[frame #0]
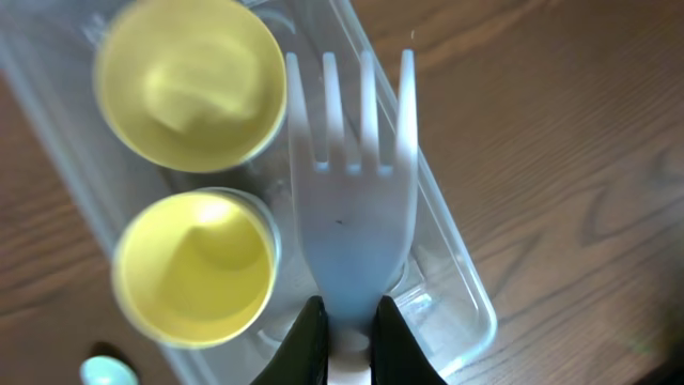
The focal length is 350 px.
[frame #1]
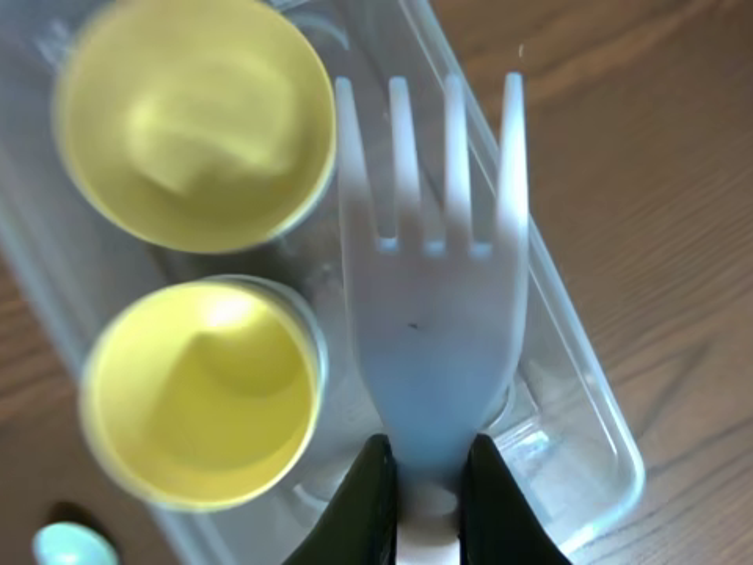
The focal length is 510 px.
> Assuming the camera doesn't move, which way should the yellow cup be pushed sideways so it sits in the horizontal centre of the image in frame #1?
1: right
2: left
1
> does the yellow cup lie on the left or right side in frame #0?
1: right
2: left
2
